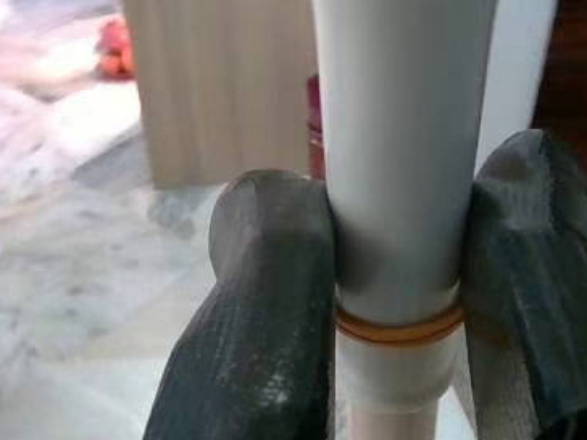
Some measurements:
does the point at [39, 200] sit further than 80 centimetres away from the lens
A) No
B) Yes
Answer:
B) Yes
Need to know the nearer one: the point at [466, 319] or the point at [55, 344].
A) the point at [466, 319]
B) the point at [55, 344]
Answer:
A) the point at [466, 319]
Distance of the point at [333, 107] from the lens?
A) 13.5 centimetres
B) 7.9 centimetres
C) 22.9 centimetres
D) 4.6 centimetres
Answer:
B) 7.9 centimetres
